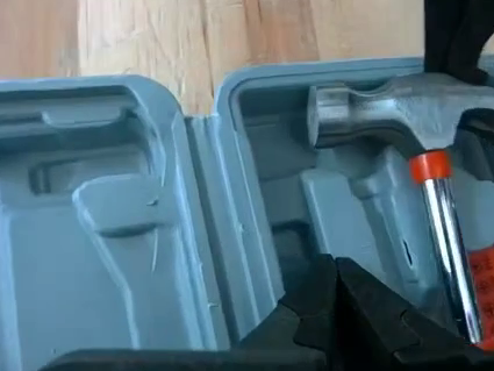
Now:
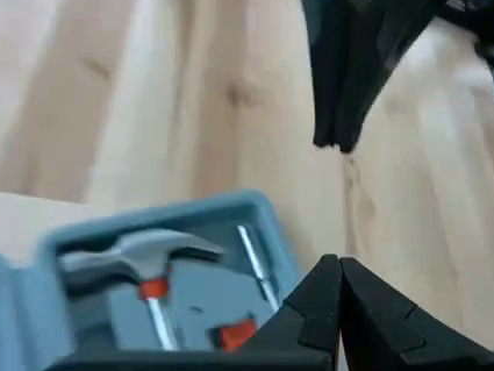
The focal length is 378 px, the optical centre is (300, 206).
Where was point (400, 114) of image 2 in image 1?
out of view
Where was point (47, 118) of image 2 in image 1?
out of view
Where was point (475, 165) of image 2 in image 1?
out of view
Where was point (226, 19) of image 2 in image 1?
out of view
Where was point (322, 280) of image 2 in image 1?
on the gripper
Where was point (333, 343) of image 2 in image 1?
on the gripper
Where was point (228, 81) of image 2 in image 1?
out of view
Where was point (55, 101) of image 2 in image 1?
out of view
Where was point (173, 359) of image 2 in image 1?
on the gripper
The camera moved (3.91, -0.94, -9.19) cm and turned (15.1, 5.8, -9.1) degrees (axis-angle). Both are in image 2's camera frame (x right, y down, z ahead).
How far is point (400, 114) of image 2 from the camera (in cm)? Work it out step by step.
In image 1: out of view, so can't triangulate
Estimated depth ≈ 36.2 cm
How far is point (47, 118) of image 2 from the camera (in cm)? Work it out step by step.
In image 1: out of view, so can't triangulate
Estimated depth ≈ 21.9 cm
